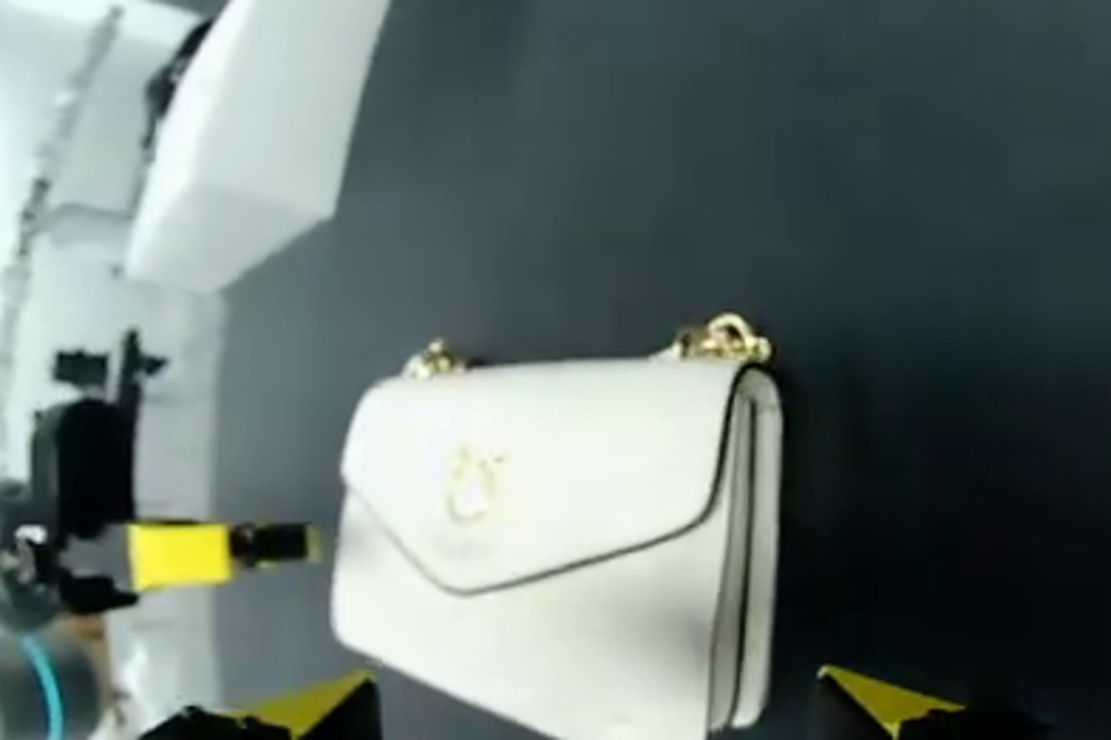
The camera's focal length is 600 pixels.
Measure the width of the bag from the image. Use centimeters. Approximately 13.3 cm
